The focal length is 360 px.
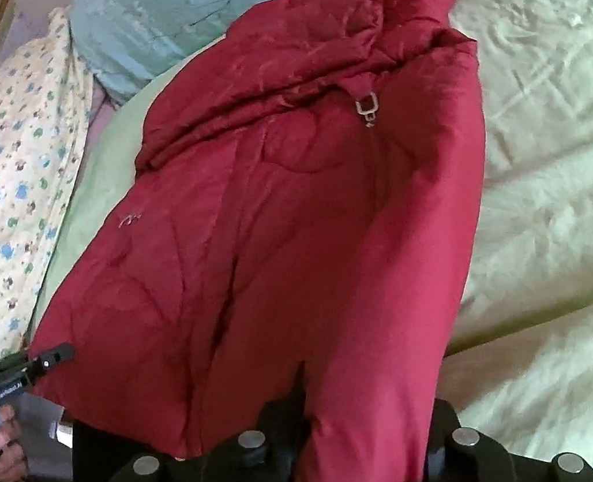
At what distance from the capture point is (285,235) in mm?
240

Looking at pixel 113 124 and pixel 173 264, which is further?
pixel 113 124

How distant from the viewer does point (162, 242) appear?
34.3 centimetres

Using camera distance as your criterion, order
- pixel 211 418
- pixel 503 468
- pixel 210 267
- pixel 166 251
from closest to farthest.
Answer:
pixel 503 468 → pixel 211 418 → pixel 210 267 → pixel 166 251

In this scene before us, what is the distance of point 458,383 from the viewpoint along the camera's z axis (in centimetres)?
12.2

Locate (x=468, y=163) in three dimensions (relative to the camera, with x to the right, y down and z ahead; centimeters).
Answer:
(7.6, -3.7, 14.5)

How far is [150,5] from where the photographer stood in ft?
1.949

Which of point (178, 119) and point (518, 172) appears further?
point (178, 119)

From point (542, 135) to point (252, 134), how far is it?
266 millimetres

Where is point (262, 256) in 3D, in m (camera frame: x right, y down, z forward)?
(-0.024, 0.010, 0.245)

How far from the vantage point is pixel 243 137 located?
36.3 cm

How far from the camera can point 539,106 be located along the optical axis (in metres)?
0.191

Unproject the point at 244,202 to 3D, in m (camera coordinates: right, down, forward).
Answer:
(-0.043, -0.032, 0.294)

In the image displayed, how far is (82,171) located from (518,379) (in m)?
0.972

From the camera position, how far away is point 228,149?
365mm

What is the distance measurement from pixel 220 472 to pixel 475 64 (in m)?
0.263

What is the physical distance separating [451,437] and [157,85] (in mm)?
869

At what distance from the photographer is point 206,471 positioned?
66 millimetres

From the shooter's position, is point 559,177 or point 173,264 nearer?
point 559,177

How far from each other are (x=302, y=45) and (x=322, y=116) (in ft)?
0.336

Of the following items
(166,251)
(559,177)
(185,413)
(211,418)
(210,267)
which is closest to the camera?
(559,177)

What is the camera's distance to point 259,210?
0.275m

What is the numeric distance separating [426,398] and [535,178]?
0.150 m
